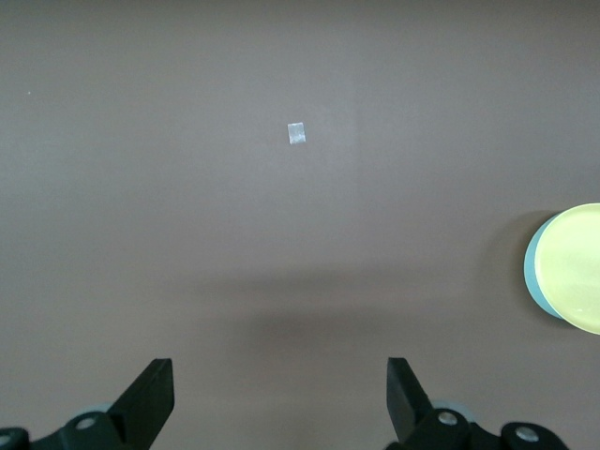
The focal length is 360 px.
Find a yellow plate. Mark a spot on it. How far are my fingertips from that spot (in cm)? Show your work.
Where the fingertips would meet: at (280, 366), depth ≈ 16.4 cm
Yellow plate: at (579, 267), depth ≈ 55.1 cm
Forward = object depth - fingertip depth = 55.1 - 16.4 = 38.7 cm
Right of the fingertips ≈ 43.4 cm
Down from the fingertips ≈ -0.3 cm
Total distance = √(forward² + right² + down²) = √(38.7² + 43.4² + (-0.3)²) = 58.1 cm
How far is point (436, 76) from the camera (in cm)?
53.5
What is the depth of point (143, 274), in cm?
58.4
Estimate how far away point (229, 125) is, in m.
0.552
